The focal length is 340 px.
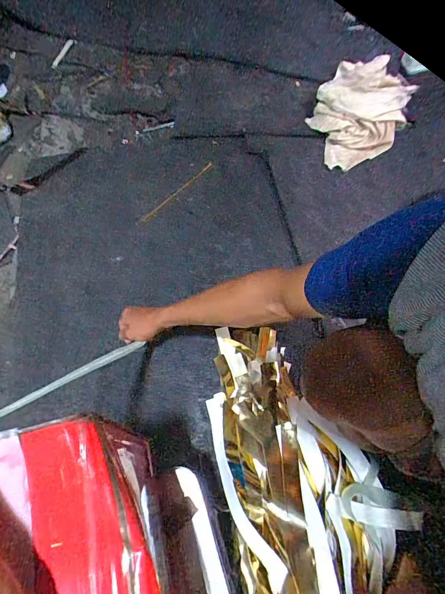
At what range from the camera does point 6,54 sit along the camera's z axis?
49.04 inches

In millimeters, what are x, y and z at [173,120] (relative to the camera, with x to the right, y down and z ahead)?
(-137, -498, 957)

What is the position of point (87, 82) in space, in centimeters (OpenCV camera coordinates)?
(-42.3, -67.2, 106.6)

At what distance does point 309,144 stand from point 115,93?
61.9cm

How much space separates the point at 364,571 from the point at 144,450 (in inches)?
16.42

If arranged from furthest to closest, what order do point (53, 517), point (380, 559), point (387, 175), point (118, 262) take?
point (387, 175) → point (118, 262) → point (380, 559) → point (53, 517)

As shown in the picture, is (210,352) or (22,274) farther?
(22,274)

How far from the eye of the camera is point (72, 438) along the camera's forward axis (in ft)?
0.73

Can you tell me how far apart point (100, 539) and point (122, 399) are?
491 millimetres

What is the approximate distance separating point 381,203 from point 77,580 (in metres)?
1.01

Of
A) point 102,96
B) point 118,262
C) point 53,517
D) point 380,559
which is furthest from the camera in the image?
point 102,96

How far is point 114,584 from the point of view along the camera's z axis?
8.13 inches

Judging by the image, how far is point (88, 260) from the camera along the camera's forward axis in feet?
2.60

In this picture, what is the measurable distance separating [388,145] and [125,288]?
77.6cm

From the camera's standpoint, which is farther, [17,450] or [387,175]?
[387,175]

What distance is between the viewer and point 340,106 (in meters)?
0.87

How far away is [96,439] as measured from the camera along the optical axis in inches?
9.00

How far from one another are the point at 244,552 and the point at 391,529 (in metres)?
0.26

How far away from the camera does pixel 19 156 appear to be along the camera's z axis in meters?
0.97

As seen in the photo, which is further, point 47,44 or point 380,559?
point 47,44

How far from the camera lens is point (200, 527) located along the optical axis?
1.276ft

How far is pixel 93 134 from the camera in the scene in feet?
3.28

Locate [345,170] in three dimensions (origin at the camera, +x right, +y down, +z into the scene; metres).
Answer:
(0.323, -0.331, 0.891)
